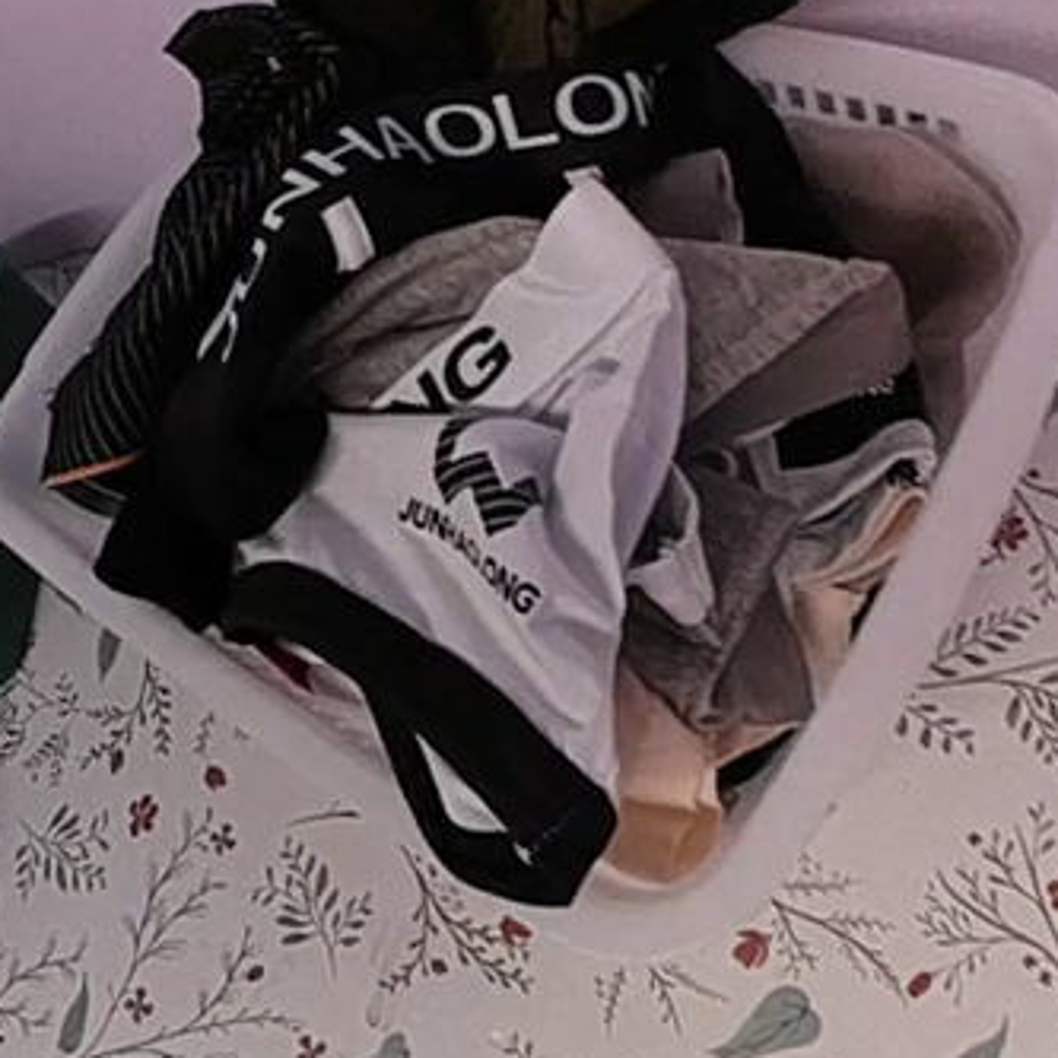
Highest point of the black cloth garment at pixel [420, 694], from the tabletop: 13 cm
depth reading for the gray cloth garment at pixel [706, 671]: 25 cm
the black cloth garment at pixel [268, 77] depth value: 31 cm
